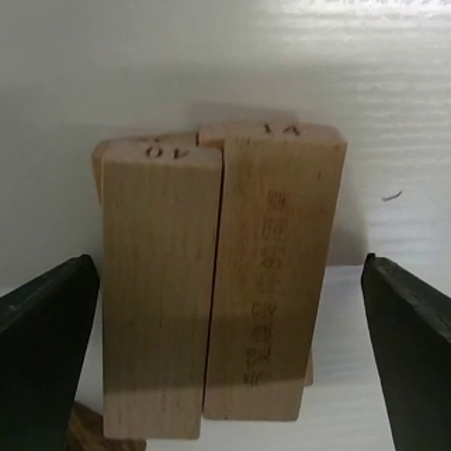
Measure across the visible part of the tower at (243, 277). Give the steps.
True size ≈ 4.9 cm
Endpoints: (104, 284), (323, 274)
Size in pixels = √((323 - 104)² + (284 - 274)²) = 219 px
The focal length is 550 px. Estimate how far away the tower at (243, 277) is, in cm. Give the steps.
Depth = focal length × true size / size in pixels = 550 × 4.9 / 219 = 12.3 cm
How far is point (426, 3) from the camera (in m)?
0.131
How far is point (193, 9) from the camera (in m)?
0.128
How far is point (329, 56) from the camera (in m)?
0.134
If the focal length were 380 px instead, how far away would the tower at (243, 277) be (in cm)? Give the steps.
Depth = focal length × true size / size in pixels = 380 × 4.9 / 219 = 8.5 cm
